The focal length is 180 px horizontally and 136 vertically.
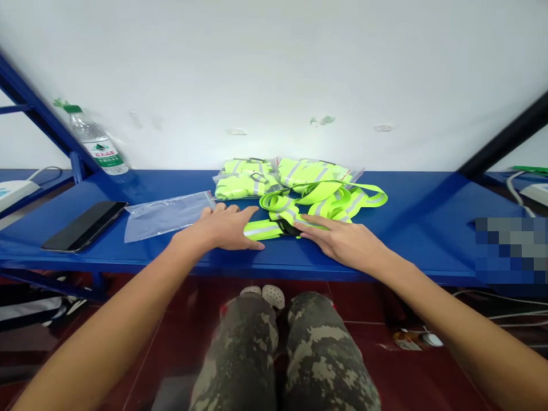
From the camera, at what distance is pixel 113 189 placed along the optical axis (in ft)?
1.797

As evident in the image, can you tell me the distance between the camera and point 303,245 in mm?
322

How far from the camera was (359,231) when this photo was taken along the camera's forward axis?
286 mm

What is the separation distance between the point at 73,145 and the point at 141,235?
0.460 meters

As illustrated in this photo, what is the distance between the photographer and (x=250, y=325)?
381 millimetres

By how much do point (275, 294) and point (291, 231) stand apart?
754 millimetres

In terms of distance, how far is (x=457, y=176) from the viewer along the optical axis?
24.96 inches

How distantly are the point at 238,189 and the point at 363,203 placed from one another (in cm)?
26.8

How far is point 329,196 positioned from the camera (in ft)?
1.236

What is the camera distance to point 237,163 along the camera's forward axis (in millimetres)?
501

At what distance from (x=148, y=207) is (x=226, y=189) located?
0.597 feet

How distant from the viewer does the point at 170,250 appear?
187 millimetres

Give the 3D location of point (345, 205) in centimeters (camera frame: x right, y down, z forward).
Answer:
(14.2, -0.1, 39.2)

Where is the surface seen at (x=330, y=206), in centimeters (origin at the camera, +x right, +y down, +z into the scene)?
(10.7, 0.2, 36.9)

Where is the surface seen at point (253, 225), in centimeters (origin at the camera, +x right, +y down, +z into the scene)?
(-3.9, 5.0, 33.7)

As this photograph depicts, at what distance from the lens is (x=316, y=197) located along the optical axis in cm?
38.6
